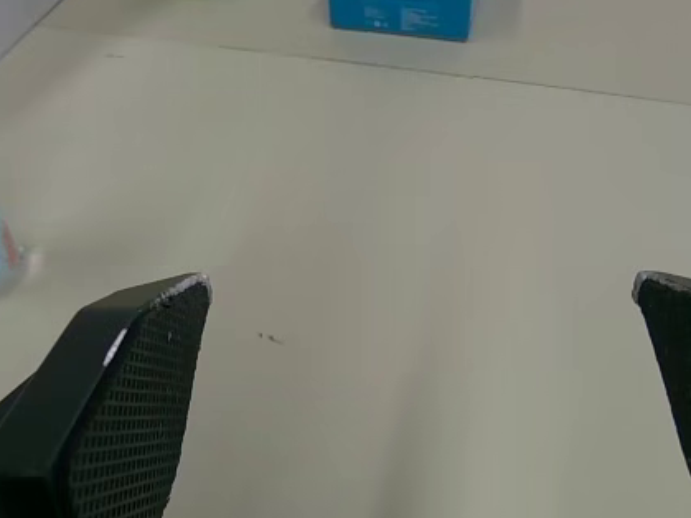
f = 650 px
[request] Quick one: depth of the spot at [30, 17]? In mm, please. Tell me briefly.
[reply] Along the camera's viewing axis, the spot at [30, 17] is 397 mm out.
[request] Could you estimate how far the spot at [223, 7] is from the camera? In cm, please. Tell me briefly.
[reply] Relative to the camera, the spot at [223, 7] sits at a depth of 41.1 cm.
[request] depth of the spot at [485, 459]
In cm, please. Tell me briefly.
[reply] Looking through the camera, the spot at [485, 459] is about 21.6 cm away.
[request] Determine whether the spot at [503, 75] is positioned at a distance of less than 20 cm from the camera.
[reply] No.
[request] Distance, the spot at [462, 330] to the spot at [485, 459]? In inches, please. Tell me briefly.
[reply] The spot at [462, 330] and the spot at [485, 459] sit about 2.0 in from each other.
